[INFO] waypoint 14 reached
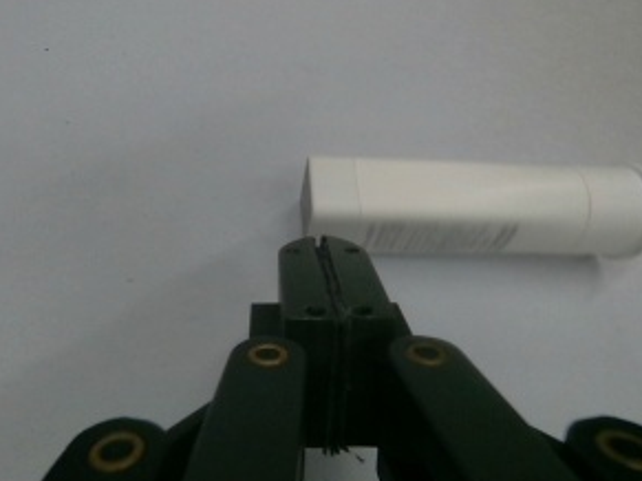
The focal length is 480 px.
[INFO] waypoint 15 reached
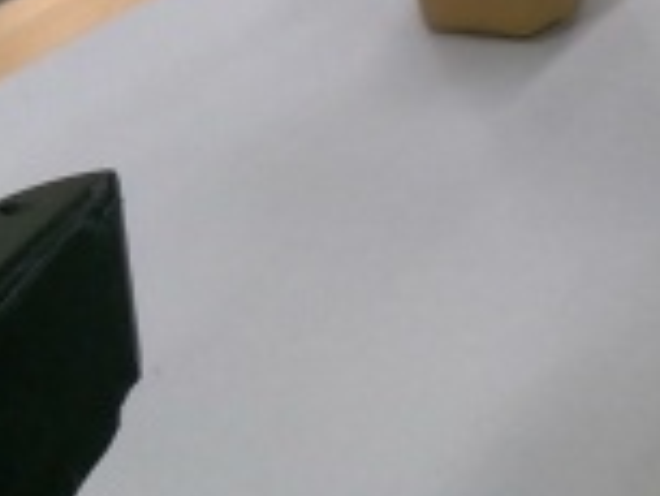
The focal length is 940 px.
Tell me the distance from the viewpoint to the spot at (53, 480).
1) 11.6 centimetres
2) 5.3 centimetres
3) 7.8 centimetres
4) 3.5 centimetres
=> 3
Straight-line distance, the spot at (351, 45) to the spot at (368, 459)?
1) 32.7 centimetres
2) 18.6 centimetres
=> 2
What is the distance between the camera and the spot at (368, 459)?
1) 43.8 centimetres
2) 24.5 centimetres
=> 2
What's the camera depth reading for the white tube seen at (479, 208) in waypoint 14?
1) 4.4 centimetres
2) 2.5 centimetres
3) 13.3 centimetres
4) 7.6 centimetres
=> 3
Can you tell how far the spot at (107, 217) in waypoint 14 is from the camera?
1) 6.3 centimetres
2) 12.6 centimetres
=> 2
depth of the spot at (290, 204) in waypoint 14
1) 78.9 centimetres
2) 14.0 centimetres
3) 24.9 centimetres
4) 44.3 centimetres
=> 2
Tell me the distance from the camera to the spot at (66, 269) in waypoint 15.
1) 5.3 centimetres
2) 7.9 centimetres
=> 2
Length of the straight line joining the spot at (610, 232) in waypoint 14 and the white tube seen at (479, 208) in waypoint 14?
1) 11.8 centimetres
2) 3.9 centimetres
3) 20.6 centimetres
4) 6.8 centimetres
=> 2
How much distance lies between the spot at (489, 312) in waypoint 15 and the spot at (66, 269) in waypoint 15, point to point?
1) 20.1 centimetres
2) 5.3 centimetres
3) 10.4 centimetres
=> 1
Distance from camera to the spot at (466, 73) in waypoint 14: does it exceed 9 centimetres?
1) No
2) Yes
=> 2
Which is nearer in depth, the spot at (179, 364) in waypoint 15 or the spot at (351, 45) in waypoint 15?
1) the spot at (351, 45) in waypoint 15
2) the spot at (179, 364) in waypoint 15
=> 2
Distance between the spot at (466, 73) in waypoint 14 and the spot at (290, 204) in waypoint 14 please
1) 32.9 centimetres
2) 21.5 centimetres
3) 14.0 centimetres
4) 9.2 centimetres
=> 4
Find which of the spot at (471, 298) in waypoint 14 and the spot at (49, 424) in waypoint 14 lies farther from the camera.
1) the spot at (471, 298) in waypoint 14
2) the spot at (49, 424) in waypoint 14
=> 1
